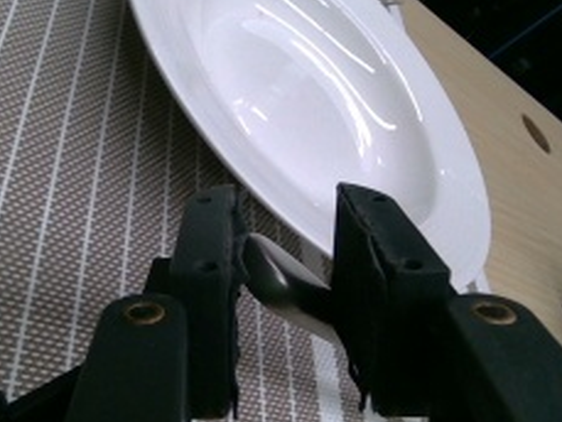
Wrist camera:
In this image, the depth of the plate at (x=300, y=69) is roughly 28 cm.
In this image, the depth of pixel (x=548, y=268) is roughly 40 cm.
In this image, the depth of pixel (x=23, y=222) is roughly 14 cm.
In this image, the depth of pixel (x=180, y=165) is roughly 19 cm.
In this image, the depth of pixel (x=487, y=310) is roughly 7 cm.
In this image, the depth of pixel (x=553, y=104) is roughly 176 cm.
